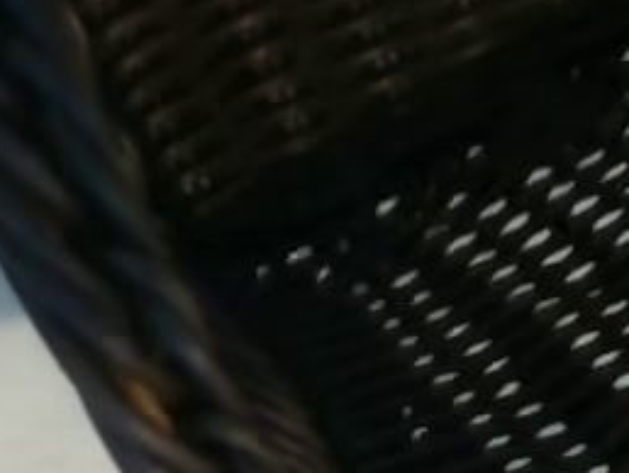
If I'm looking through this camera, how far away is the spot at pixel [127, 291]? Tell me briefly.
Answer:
Looks like 0.142 m.
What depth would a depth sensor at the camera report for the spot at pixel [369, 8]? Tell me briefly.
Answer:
I'd say 0.233 m.
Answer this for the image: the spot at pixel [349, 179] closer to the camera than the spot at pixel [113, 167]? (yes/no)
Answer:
No.
